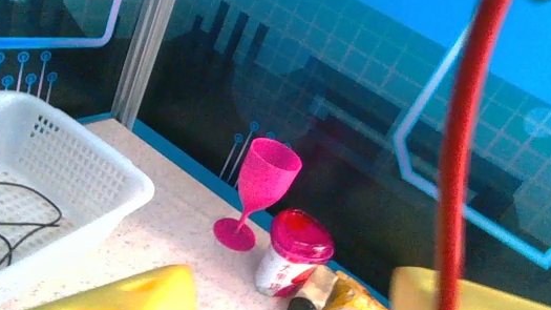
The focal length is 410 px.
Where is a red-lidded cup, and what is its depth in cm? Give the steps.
Pixel: (301, 245)
Opposite edges: (255, 284), (318, 222)
Span in pixels = √((318 - 255)² + (284 - 222)²) = 88 px
True span ≈ 12.7 cm
Depth = focal length × true span / span in pixels = 410 × 12.7 / 88 = 59.2 cm
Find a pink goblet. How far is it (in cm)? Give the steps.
Pixel: (255, 186)
Opposite edges: (230, 247), (282, 143)
Span in pixels = √((282 - 230)² + (247 - 143)²) = 116 px
True span ≈ 18.3 cm
Depth = focal length × true span / span in pixels = 410 × 18.3 / 116 = 64.7 cm
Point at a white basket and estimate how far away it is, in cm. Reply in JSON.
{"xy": [26, 142], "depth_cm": 56.4}
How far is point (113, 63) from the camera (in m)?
0.775
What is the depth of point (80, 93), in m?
0.744
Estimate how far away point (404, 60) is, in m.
0.620
